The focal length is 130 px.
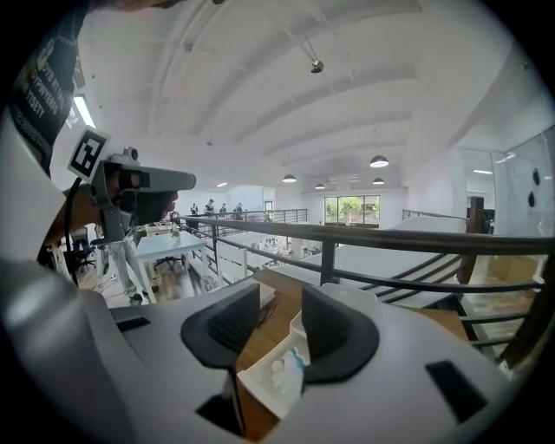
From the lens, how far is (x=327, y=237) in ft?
1.977

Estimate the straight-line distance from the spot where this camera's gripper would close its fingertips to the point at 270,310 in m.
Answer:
0.469

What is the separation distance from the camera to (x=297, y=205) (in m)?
6.435

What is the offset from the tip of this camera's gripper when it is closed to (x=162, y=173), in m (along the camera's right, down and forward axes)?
(-0.152, -0.117, 0.032)

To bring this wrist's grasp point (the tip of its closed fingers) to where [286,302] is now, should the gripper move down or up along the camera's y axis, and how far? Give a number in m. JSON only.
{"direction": "down", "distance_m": 0.294}

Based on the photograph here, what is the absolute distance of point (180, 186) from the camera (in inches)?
6.31

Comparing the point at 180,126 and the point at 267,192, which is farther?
the point at 267,192

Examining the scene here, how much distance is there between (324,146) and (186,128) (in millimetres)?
5136

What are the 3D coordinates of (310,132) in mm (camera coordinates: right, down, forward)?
(1147, -3227, 4192)

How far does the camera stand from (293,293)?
556mm

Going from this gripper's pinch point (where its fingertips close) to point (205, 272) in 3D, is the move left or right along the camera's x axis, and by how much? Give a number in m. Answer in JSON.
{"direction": "left", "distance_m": 0.925}

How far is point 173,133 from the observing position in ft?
10.041

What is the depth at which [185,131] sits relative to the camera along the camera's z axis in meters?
3.202

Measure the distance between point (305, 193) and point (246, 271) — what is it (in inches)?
240.16

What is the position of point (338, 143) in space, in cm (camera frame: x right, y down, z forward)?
(241.9, -310.5, 456.8)

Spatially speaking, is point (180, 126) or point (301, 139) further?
point (301, 139)

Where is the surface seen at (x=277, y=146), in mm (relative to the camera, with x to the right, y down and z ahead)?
(-30, -3177, 5151)

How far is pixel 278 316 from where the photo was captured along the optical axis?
1.408 feet

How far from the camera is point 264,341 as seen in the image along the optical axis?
326 millimetres

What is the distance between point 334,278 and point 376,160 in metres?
3.795

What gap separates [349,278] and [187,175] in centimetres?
70.5

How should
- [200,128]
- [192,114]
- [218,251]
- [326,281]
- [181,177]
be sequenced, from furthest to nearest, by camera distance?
1. [200,128]
2. [192,114]
3. [218,251]
4. [326,281]
5. [181,177]

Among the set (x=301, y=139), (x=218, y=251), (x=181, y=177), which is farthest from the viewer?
(x=301, y=139)

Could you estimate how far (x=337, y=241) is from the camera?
577mm

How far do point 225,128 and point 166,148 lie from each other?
241.0 centimetres

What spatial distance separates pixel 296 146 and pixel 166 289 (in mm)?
6008

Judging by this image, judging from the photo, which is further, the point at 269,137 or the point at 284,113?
the point at 269,137
